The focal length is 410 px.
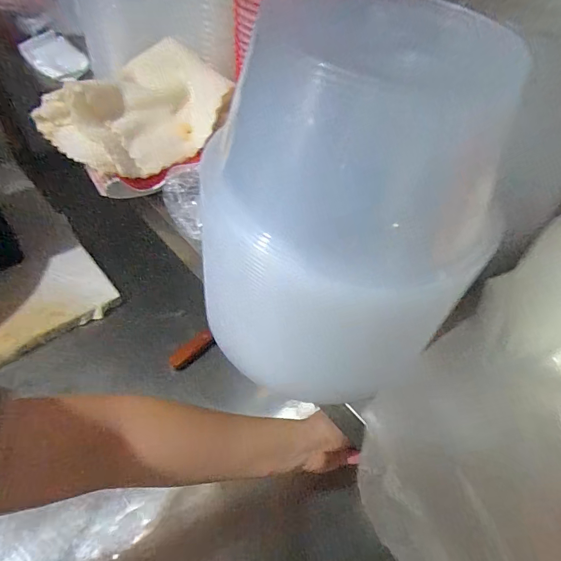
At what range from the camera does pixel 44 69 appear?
506 millimetres

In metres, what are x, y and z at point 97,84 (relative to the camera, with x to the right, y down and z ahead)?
(-0.167, -0.179, 0.374)

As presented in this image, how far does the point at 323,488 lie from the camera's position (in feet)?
1.718

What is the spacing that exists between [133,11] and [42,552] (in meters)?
0.670

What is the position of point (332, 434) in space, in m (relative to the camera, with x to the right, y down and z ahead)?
(0.057, 0.168, 0.447)

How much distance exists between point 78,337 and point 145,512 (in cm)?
28.6

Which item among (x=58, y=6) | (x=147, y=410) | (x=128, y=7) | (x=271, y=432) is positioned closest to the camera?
(x=147, y=410)

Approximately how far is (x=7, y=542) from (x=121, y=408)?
0.274 meters

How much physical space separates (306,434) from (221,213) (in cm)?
25.2

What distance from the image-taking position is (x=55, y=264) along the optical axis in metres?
0.699

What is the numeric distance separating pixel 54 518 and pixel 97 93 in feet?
1.534

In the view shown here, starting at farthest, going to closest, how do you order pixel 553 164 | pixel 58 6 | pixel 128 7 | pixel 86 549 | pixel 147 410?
pixel 58 6 → pixel 128 7 → pixel 86 549 → pixel 147 410 → pixel 553 164

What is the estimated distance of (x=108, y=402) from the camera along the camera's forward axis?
338 mm

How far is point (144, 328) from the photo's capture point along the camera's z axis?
675 mm

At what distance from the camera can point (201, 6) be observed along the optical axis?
0.444 m

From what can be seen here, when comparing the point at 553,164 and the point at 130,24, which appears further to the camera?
the point at 130,24

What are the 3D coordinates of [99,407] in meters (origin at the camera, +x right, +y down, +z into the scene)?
(-0.147, 0.104, 0.334)

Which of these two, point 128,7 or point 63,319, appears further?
point 63,319

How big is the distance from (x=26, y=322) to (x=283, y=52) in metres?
0.626

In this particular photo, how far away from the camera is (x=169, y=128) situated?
0.391 metres

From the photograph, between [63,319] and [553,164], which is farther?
[63,319]

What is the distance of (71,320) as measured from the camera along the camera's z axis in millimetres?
651

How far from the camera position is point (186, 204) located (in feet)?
1.118
